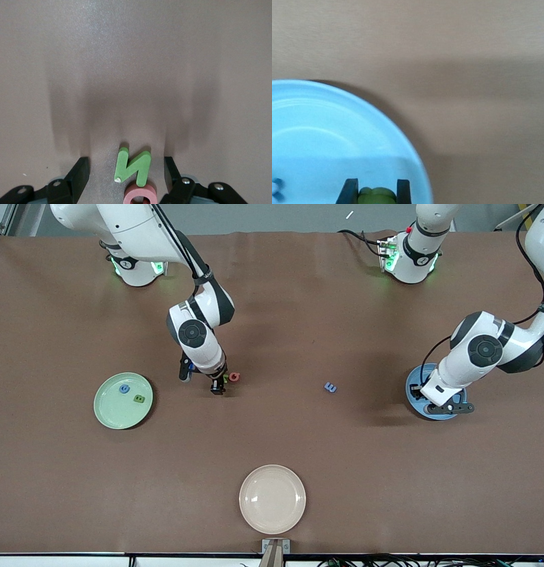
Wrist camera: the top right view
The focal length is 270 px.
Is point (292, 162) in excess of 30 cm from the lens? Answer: no
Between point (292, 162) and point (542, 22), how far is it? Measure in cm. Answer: 22.0 cm
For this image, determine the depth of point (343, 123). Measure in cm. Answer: 20.3 cm
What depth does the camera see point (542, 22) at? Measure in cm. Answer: 19.7 cm
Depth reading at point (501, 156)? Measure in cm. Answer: 21.3 cm
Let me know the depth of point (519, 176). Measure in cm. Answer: 21.6 cm
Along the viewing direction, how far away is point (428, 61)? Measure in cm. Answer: 20.1 cm
